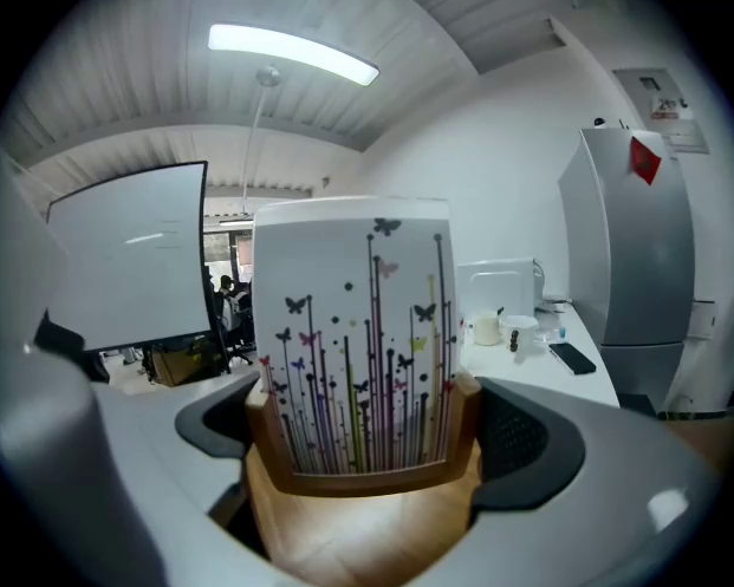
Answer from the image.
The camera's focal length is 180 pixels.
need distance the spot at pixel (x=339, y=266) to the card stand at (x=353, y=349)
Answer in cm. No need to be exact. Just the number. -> 4
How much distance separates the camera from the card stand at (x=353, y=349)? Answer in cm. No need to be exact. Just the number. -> 8
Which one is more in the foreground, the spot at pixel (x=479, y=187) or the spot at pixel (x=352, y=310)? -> spot at pixel (x=352, y=310)
